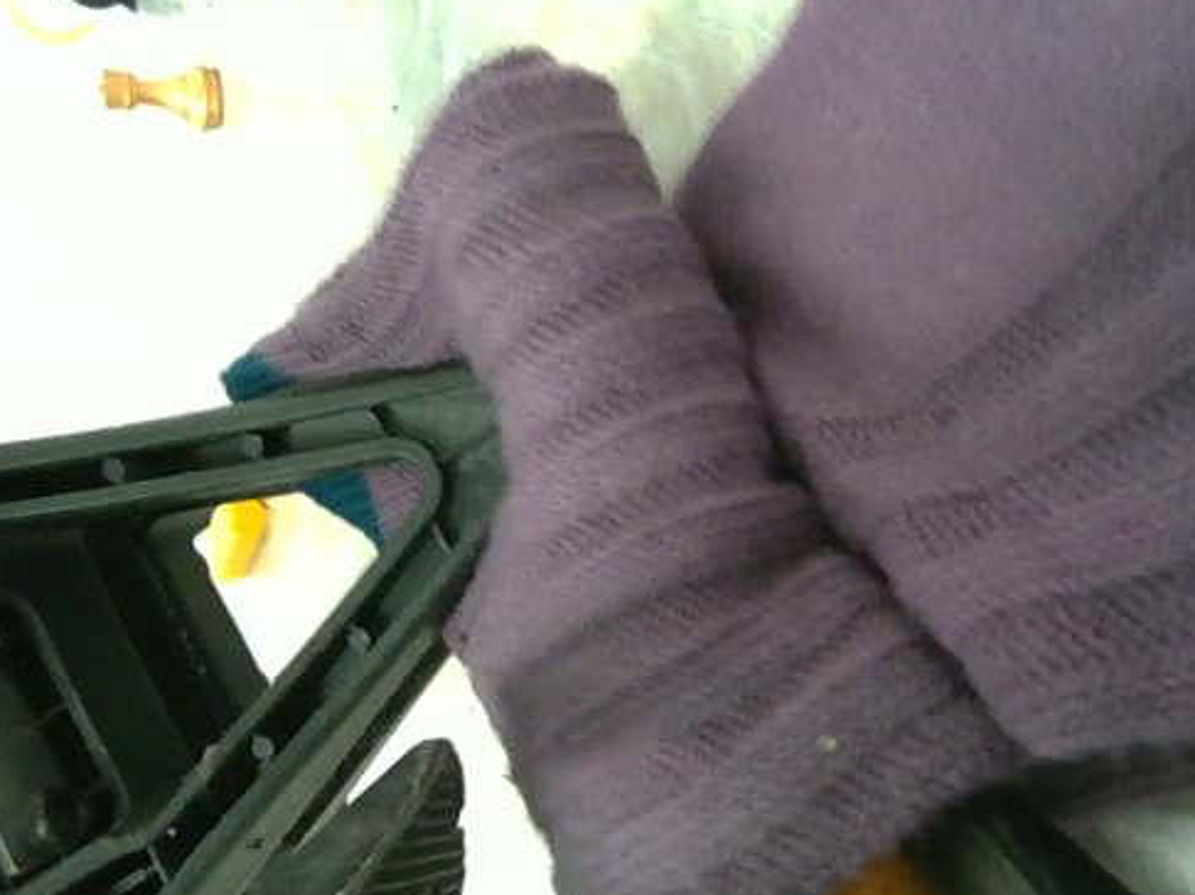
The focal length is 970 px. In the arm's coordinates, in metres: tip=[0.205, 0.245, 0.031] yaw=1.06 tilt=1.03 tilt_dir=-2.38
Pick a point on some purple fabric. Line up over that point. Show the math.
Purple fabric: pixel (1065, 220)
Going straight down, the gripper lands at: (689, 793)
Offset right in the picture ≈ 0.024 m
Offset up in the picture ≈ 0.055 m
Picture right, in the arm's axes = (cos(yaw), sin(yaw)) = (cos(1.06), sin(1.06)) = (0.489, 0.872)
Picture up, in the arm's axes = (-sin(yaw), cos(yaw)) = (-0.872, 0.489)
Move = offset right * picture right + offset up * picture up = 0.024 * (0.489, 0.872) + 0.055 * (-0.872, 0.489) = (-0.036, 0.048) m
Target = tip + move = (0.205, 0.245) + (-0.036, 0.048) = (0.169, 0.293) m
Distance to move = sqrt((-0.036)^2 + 0.048^2) = 0.060 m
Lined up already (within 0.02 m)? 0.060 >= 0.02, so no
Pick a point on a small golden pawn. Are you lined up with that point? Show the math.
Small golden pawn: pixel (193, 94)
Going straight down, the gripper lands at: (689, 793)
Offset right in the picture ≈ -0.411 m
Offset up in the picture ≈ 0.122 m
Picture right, in the arm's axes = (cos(yaw), sin(yaw)) = (cos(1.06), sin(1.06)) = (0.489, 0.872)
Picture up, in the arm's axes = (-sin(yaw), cos(yaw)) = (-0.872, 0.489)
Move = offset right * picture right + offset up * picture up = -0.411 * (0.489, 0.872) + 0.122 * (-0.872, 0.489) = (-0.307, -0.299) m
Target = tip + move = (0.205, 0.245) + (-0.307, -0.299) = (-0.102, -0.054) m
Distance to move = sqrt((-0.307)^2 + (-0.299)^2) = 0.429 m
Lined up (within 0.02 m)? 0.429 >= 0.02, so no
